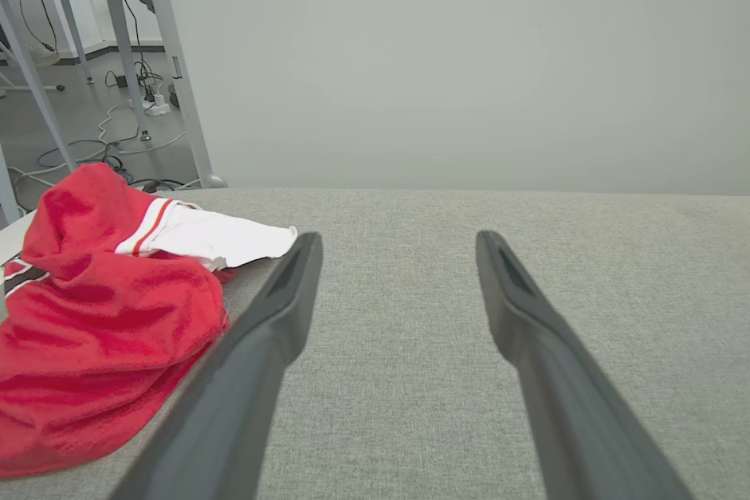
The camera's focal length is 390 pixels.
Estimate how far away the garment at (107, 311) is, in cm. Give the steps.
True size ≈ 19.3 cm
Edges: (16, 477), (168, 200)
Size in the image = √((168 - 16)² + (477 - 200)²) = 316 px
Depth = focal length × true size / size in the image = 390 × 19.3 / 316 = 23.8 cm
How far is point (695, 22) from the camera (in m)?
0.544
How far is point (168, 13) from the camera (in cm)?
57.3
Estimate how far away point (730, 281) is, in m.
0.321
